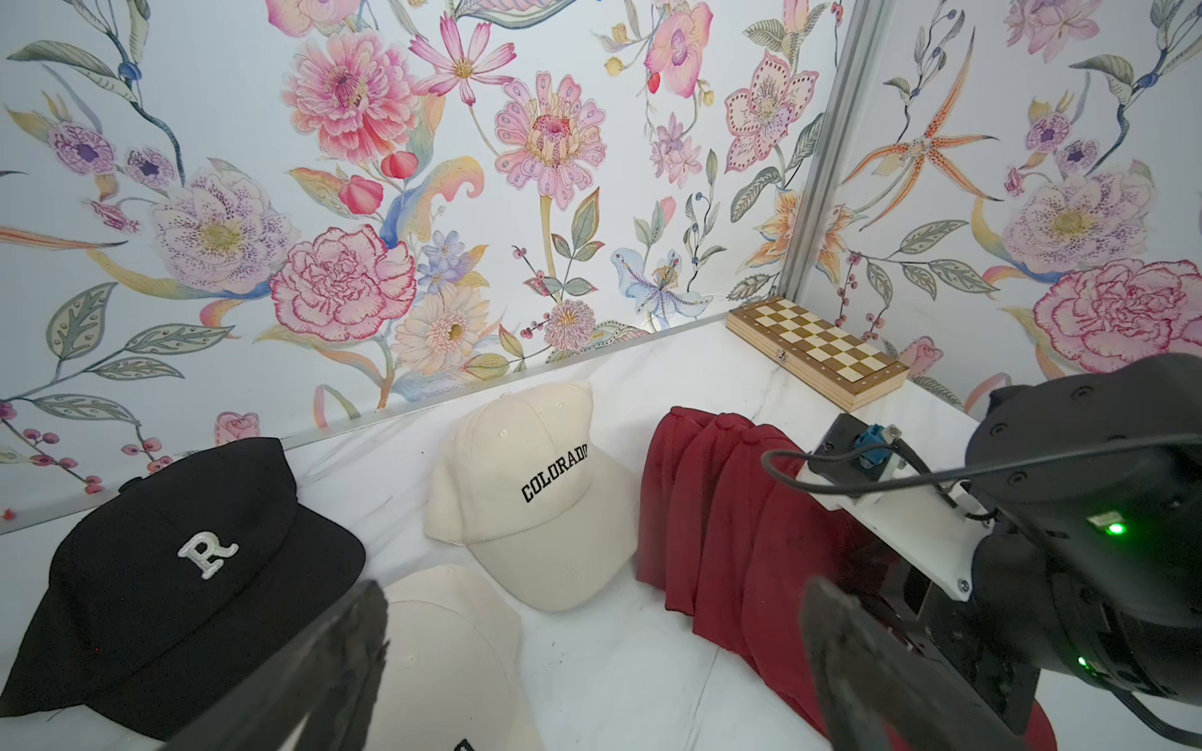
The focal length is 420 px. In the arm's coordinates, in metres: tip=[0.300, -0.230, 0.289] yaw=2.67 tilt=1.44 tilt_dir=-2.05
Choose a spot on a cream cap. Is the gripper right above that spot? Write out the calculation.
Cream cap: at (449, 650)
Where the gripper would land: below the image
Offset right in the image ≈ -0.085 m
Offset up in the image ≈ 0.070 m
Image right, in the arm's axes = (cos(yaw), sin(yaw)) = (cos(2.67), sin(2.67)) = (-0.891, 0.454)
Image up, in the arm's axes = (-sin(yaw), cos(yaw)) = (-0.454, -0.891)
Move = offset right · image right + offset up · image up = -0.085 · (-0.891, 0.454) + 0.070 · (-0.454, -0.891) = (0.044, -0.101) m
Goal = tip + move = (0.300, -0.230) + (0.044, -0.101) = (0.344, -0.331) m
Distance to move = √(0.044² + (-0.101)²) = 0.110 m
Lined up (within 0.02 m)? 0.110 ≥ 0.02, so no
